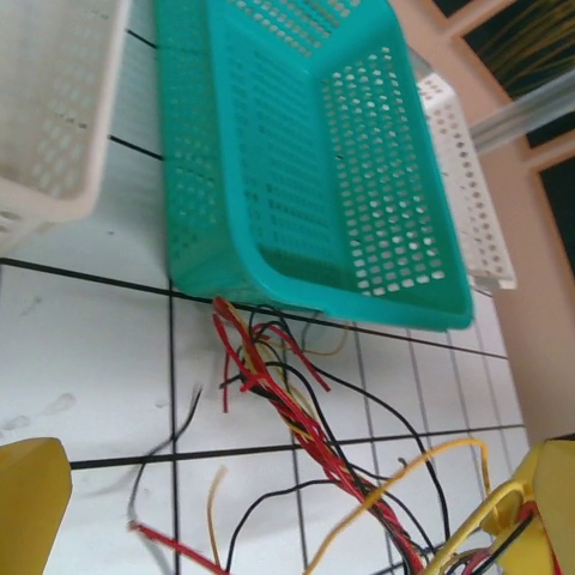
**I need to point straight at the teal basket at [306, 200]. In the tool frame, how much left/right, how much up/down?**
The alignment correction needed for the teal basket at [306, 200] in the gripper's frame is 0.007 m right and 0.050 m down.

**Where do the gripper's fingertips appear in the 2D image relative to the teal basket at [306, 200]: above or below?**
In the 2D image, the gripper's fingertips are below the teal basket at [306, 200].

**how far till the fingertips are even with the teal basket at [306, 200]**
Measured along the approach axis, the fingertips are short of the teal basket at [306, 200] by 0.367 m.

